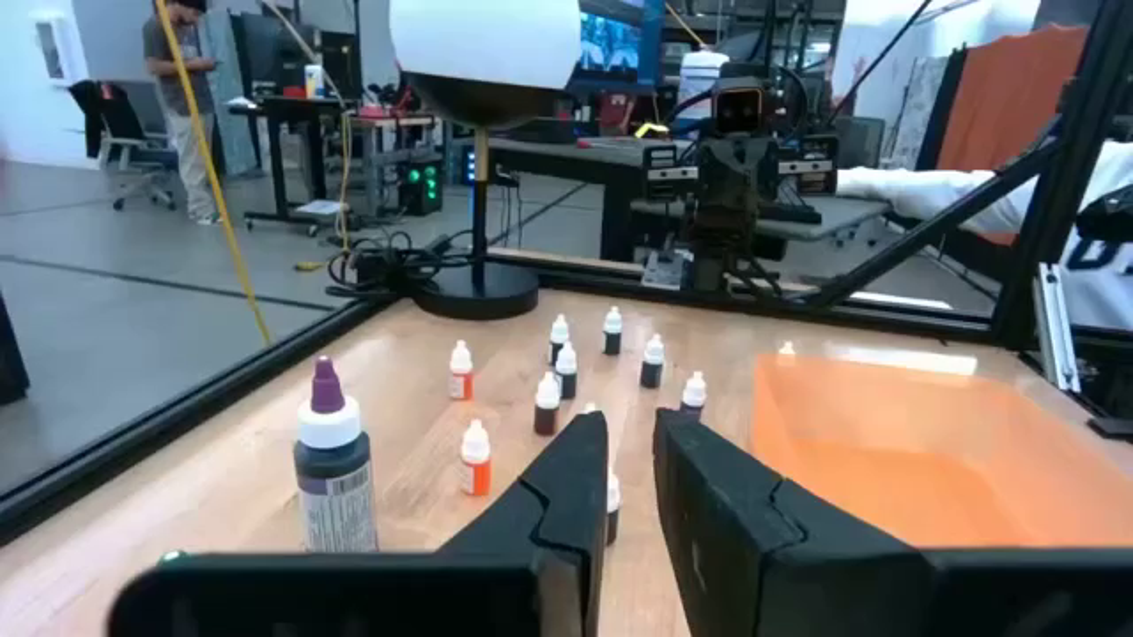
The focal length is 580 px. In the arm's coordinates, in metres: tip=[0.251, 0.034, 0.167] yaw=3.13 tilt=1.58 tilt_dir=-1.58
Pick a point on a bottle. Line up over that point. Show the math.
Bottle: at (331, 448)
Going straight down, the gripper lands: below the picture
Offset right in the picture ~ -0.114 m
Offset up in the picture ~ 0.131 m
Picture right, in the arm's axes = (cos(yaw), sin(yaw)) = (cos(3.13), sin(3.13)) = (-1.000, 0.012)
Picture up, in the arm's axes = (-sin(yaw), cos(yaw)) = (-0.012, -1.000)
Move = offset right * picture right + offset up * picture up = -0.114 * (-1.000, 0.012) + 0.131 * (-0.012, -1.000) = (0.112, -0.132) m
Goal = tip + move = (0.251, 0.034) + (0.112, -0.132) = (0.363, -0.098) m
Length of the move = sqrt(0.112**2 + (-0.132)**2) = 0.173 m
Already lined up (within 0.02 m)? 0.173 >= 0.02, so no
